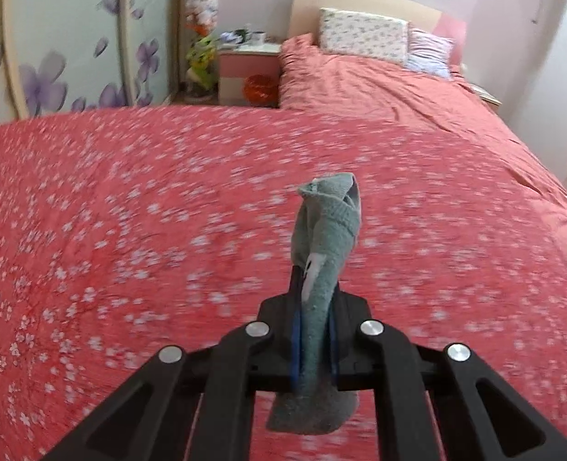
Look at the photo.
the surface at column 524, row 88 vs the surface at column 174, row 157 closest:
The surface at column 174, row 157.
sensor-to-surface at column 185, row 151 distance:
31 cm.
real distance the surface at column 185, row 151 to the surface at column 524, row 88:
333 cm.
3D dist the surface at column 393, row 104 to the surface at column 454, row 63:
135 cm.
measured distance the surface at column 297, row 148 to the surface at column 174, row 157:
15 cm.
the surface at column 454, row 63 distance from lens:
172 cm.
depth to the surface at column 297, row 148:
34 cm.
